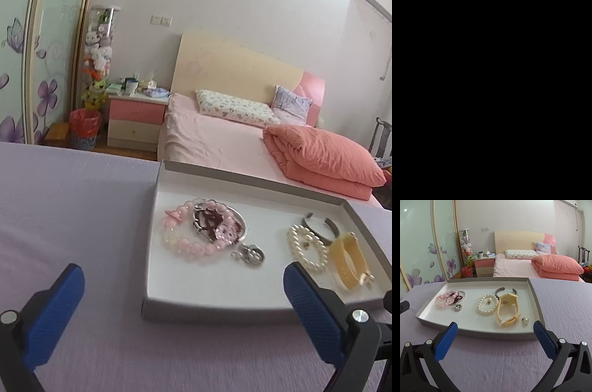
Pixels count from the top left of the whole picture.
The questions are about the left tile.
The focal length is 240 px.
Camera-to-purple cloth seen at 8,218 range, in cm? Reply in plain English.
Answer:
20.7 cm, roughly.
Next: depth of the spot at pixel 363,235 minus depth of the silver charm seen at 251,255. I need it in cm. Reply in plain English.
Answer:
Roughly 5.9 cm farther from the camera.
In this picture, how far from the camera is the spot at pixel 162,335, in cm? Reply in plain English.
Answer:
Roughly 16.5 cm.
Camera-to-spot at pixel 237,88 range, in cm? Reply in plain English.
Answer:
It's about 198.8 cm away.
